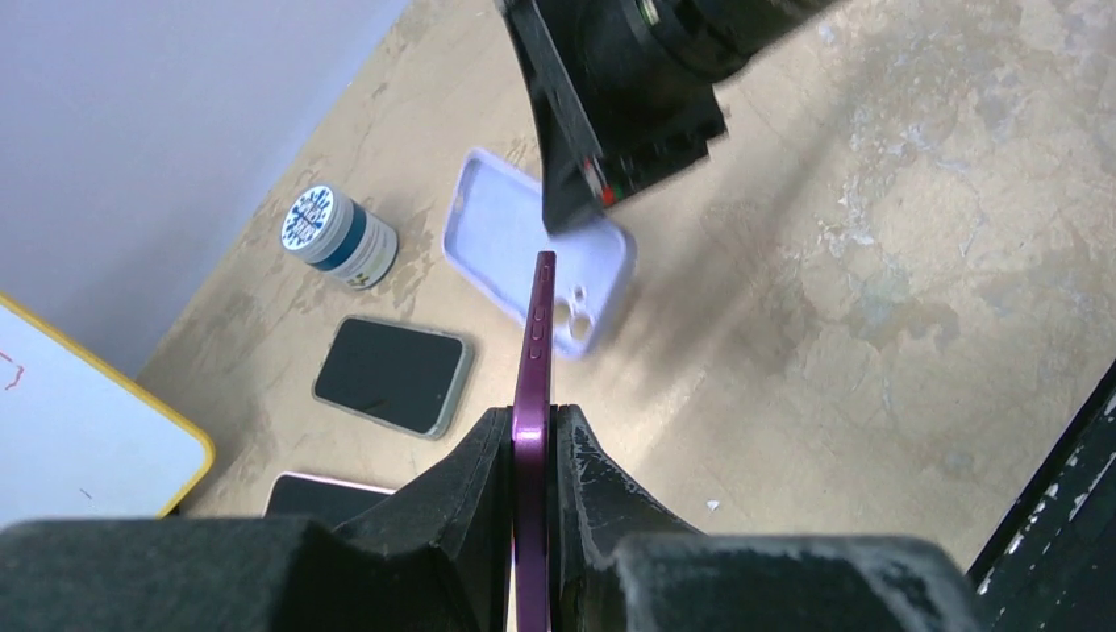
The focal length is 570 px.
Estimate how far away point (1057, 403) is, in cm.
23.2
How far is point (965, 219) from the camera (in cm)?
27.5
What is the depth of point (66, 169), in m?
0.54
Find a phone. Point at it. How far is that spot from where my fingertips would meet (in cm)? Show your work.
Where the fingertips would meet: pixel (536, 417), depth ≈ 14.8 cm
Phone: pixel (396, 365), depth ≈ 41.7 cm
Ahead = object depth - fingertip depth = 41.7 - 14.8 = 26.9 cm
Right of the fingertips ≈ -11.7 cm
Down from the fingertips ≈ 0.7 cm
Total distance = √(ahead² + right² + down²) = √(26.9² + (-11.7)² + 0.7²) = 29.3 cm
